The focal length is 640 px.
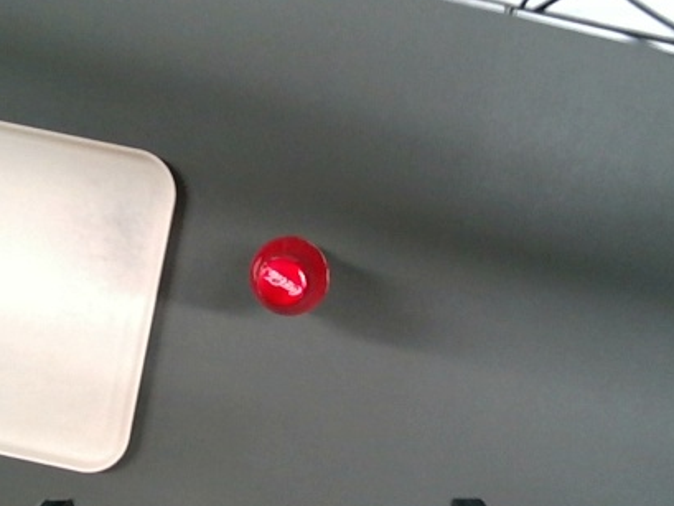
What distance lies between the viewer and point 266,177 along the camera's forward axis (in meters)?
0.52

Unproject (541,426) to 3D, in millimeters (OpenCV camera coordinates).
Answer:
(170, 145, 532)

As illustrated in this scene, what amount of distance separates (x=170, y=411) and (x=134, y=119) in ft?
0.79

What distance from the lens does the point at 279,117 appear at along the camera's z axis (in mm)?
520

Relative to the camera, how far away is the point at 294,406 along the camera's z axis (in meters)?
0.52

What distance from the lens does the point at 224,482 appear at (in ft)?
1.69

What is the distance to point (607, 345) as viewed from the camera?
53.6 cm

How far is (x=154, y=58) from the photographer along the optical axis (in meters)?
0.51

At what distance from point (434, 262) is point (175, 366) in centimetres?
22.9

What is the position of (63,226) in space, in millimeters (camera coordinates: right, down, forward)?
(-224, -22, 508)

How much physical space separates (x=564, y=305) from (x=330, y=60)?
27.7cm

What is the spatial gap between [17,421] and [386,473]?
31.2 centimetres

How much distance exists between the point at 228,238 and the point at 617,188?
1.052 feet

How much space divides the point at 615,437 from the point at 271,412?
0.29 metres

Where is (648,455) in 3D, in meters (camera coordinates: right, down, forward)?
(0.261, 0.171, 0.537)

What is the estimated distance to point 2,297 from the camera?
1.655 feet

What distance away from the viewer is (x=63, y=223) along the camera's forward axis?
1.667 ft

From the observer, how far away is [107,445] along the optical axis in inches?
20.00
